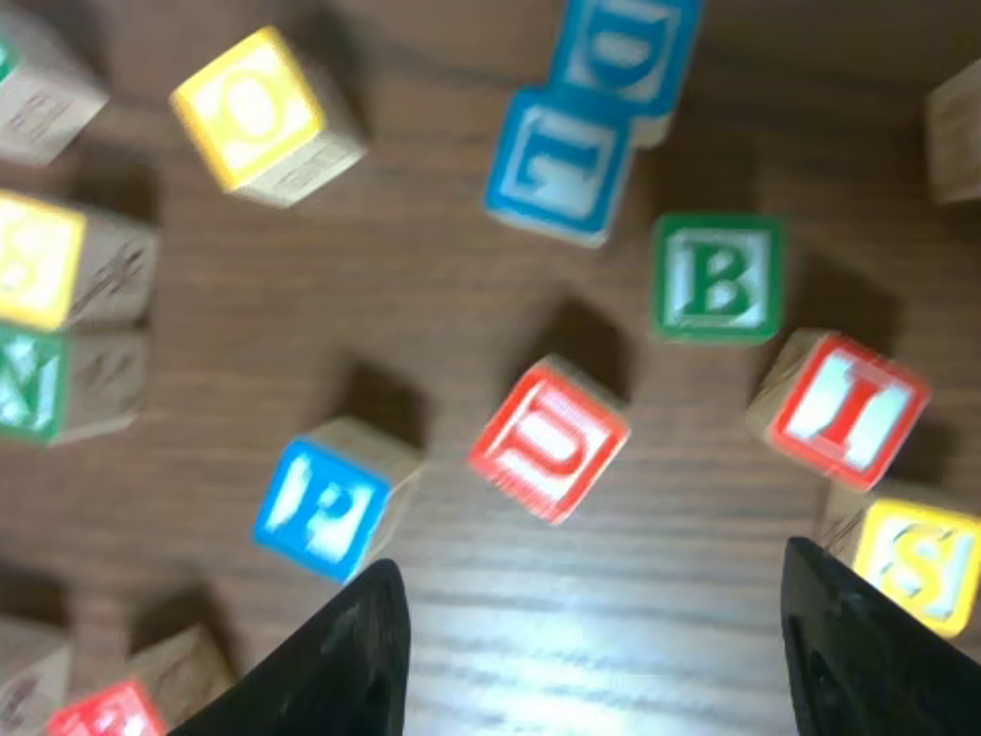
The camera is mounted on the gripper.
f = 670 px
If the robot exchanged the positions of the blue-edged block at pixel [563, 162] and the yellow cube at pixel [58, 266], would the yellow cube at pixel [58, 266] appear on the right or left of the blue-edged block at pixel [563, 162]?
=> Right
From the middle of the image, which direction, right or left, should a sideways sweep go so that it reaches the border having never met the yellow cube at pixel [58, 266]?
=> Right
